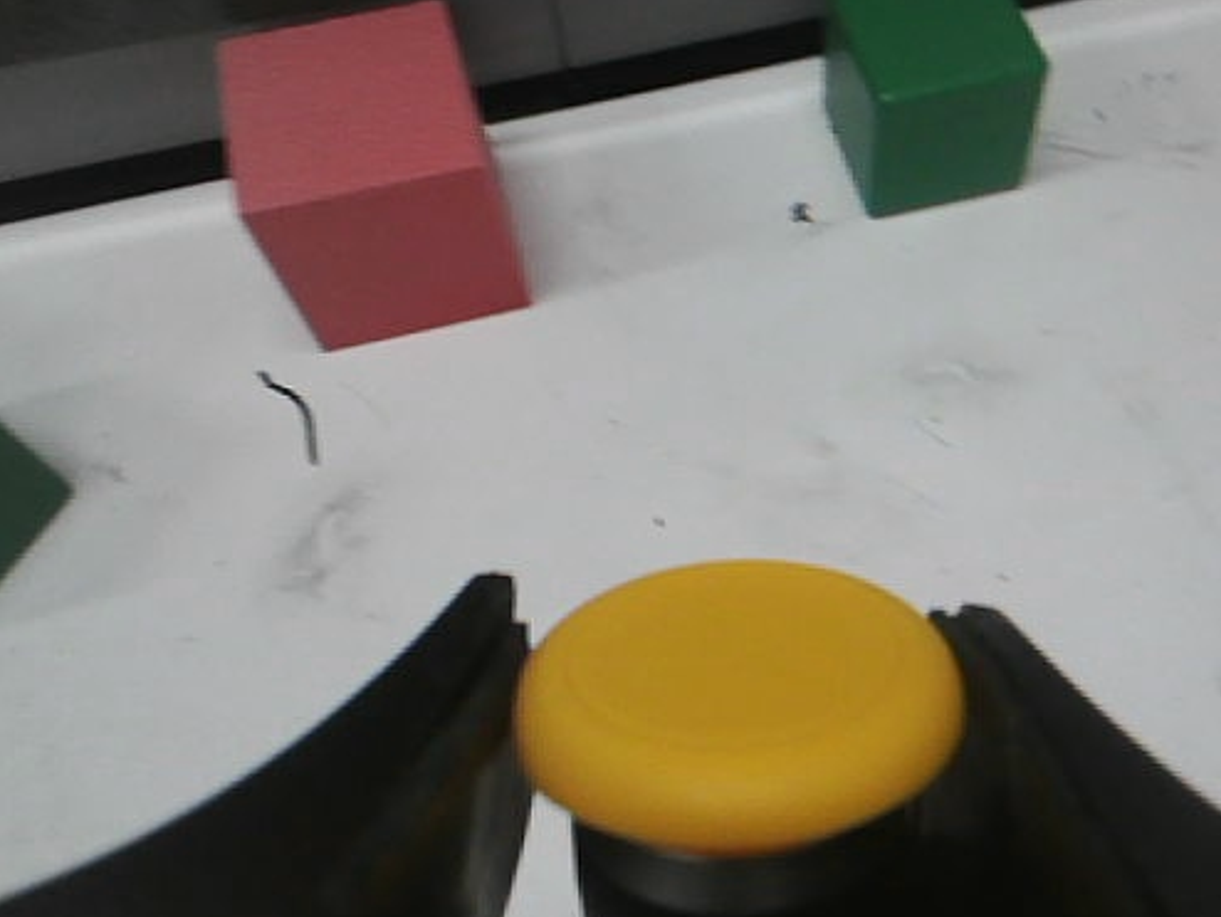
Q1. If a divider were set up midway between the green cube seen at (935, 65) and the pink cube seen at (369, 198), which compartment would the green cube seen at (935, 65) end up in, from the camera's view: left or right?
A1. Right

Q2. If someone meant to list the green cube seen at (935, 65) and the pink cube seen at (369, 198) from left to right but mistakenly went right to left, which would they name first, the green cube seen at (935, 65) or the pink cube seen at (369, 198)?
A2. The green cube

